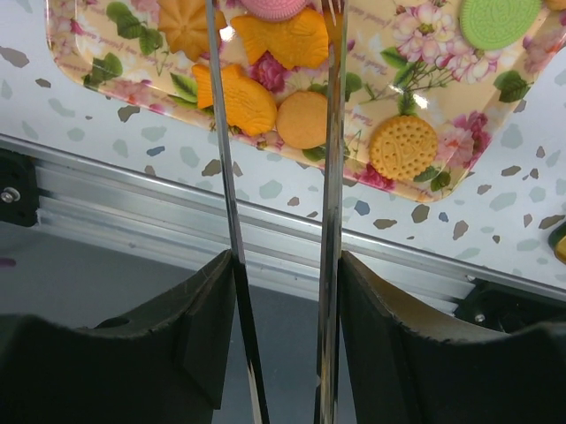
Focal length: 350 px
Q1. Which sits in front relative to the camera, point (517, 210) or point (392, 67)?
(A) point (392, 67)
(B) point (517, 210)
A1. A

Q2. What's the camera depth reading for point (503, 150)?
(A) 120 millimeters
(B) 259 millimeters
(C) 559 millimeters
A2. B

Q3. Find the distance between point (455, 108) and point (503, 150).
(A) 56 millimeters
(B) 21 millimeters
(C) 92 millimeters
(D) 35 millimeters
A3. A

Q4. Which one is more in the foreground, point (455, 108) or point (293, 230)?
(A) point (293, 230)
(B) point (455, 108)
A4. B

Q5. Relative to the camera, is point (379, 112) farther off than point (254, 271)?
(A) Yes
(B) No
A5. B

